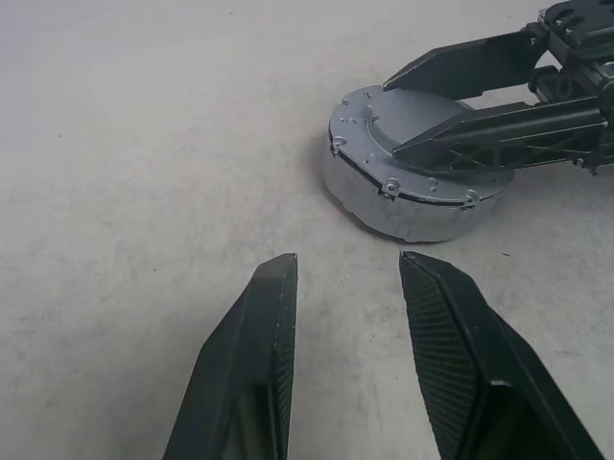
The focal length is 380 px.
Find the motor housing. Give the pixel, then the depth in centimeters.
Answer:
(403, 205), 14.9 centimeters

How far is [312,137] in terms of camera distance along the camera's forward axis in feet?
0.681

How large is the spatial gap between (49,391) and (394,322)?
115 mm

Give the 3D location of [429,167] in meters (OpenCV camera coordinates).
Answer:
(0.047, -0.025, 0.147)

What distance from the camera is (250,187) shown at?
0.178m

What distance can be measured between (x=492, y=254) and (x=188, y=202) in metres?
0.139

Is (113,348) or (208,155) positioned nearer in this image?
(113,348)

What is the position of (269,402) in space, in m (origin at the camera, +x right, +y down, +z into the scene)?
(-0.006, 0.028, 0.063)

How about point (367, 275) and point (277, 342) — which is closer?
point (277, 342)

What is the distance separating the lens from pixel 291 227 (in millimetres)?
166

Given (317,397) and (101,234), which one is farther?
(101,234)

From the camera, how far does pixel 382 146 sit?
6.30 inches

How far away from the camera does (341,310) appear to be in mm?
141

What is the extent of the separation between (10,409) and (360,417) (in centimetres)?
10.4

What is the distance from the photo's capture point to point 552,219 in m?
0.188

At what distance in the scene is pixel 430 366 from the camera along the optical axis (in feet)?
0.268

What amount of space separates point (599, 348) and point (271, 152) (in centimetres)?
16.6

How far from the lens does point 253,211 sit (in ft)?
0.555
